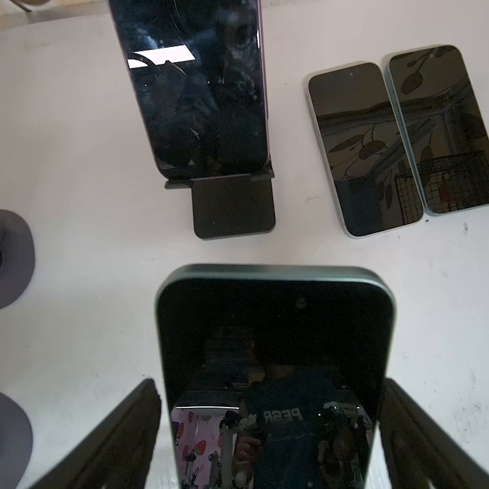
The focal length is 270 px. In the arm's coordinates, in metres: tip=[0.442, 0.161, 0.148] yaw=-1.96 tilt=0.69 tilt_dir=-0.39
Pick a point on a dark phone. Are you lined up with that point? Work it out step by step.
Dark phone: pixel (189, 45)
Where the gripper would land if lowered straight down: (265, 393)
Gap right in the picture ≈ -0.039 m
Gap up in the picture ≈ 0.146 m
Picture right, in the arm's axes = (cos(yaw), sin(yaw)) = (cos(-1.96), sin(-1.96)) = (-0.379, -0.925)
Picture up, in the arm's axes = (-sin(yaw), cos(yaw)) = (0.925, -0.379)
Move = gap right * picture right + gap up * picture up = -0.039 * (-0.379, -0.925) + 0.146 * (0.925, -0.379) = (0.150, -0.019) m
Goal = tip + move = (0.442, 0.161) + (0.150, -0.019) = (0.592, 0.142) m
Length of the move = sqrt(0.150^2 + (-0.019)^2) = 0.151 m
Lined up (within 0.02 m)? 0.151 >= 0.02, so no
